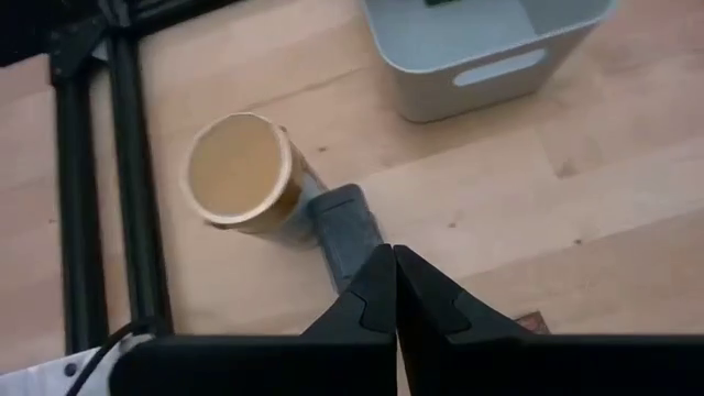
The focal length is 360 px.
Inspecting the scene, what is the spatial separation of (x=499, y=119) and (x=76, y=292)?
0.355 meters

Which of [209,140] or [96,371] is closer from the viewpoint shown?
[209,140]

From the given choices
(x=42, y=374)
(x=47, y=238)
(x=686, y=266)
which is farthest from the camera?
(x=47, y=238)

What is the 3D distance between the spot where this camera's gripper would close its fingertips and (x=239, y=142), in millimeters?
109

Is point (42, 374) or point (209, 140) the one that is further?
point (42, 374)

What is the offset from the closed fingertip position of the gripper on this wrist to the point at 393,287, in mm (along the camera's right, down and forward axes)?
(-2, -1, -34)

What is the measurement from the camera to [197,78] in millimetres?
327

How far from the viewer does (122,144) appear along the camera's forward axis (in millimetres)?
303

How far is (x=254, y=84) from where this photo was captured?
0.315 metres

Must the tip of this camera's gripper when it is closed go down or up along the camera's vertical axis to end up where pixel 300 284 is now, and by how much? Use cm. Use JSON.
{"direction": "down", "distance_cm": 4.3}

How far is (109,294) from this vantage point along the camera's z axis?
290 millimetres

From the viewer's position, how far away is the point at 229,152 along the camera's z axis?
17.9cm

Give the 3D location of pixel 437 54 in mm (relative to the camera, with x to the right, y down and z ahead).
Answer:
(68, -121, 292)

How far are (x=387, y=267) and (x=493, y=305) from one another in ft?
0.619

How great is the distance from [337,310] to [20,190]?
1.327 feet

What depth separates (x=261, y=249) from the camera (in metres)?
0.279

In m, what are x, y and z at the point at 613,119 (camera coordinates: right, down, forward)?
(0.190, -0.060, 0.259)

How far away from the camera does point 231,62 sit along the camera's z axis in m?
0.325

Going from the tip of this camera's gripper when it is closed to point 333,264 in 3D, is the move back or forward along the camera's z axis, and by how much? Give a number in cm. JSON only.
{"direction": "forward", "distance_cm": 7.6}

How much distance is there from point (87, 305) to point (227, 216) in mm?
194

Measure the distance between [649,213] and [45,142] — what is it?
1.665ft

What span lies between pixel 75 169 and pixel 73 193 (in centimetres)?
2.1

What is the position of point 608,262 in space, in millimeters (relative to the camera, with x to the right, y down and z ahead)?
(171, 41, 238)

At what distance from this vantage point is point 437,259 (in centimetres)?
25.6

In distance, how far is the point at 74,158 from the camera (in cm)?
30.5

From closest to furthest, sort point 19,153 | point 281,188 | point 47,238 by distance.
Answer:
point 281,188
point 47,238
point 19,153
